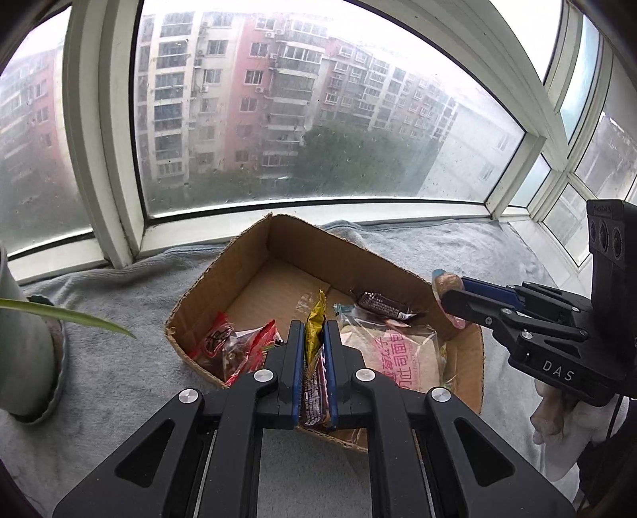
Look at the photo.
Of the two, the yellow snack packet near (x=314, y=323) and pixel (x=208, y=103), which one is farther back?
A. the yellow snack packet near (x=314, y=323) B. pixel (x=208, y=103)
B
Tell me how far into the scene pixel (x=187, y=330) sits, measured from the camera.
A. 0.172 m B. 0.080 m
A
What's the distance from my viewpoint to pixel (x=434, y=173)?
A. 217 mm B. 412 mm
B
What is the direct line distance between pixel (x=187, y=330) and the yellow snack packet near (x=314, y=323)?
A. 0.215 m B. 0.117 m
B
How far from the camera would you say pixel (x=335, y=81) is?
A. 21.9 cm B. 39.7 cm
A
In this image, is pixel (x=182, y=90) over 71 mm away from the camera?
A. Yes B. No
A
